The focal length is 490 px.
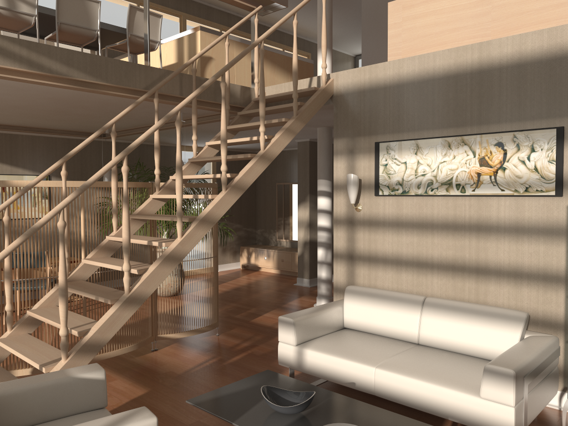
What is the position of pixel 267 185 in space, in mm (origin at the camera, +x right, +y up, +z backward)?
(-337, 565, -10120)

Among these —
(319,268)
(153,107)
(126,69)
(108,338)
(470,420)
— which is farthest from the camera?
(319,268)

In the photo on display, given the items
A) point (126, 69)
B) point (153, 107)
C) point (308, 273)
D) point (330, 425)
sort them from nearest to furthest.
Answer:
point (330, 425)
point (126, 69)
point (153, 107)
point (308, 273)

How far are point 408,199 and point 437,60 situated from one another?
1177mm

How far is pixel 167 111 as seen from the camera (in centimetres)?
568

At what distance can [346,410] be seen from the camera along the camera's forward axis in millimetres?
2803

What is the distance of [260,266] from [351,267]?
4.96 m

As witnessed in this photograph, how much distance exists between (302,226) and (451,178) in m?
4.27

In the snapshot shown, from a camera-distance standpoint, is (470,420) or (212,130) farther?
(212,130)

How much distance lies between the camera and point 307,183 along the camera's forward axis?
800cm

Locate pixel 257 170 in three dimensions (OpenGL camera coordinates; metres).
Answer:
(-0.22, 0.35, -4.05)

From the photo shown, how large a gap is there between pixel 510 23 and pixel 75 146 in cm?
618

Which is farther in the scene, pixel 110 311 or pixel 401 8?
pixel 401 8

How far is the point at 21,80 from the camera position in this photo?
12.3 ft

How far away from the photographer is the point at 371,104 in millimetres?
4495

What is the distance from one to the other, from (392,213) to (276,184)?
223 inches

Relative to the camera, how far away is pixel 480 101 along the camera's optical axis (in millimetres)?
3827

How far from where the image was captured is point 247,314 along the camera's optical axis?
6206 millimetres

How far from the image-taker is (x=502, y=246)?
3747 millimetres

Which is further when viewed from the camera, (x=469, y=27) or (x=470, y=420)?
(x=469, y=27)

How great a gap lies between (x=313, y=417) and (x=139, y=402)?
5.05ft

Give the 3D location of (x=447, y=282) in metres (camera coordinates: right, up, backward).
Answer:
(1.35, -0.57, -4.06)

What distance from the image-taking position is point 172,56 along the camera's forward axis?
656 centimetres
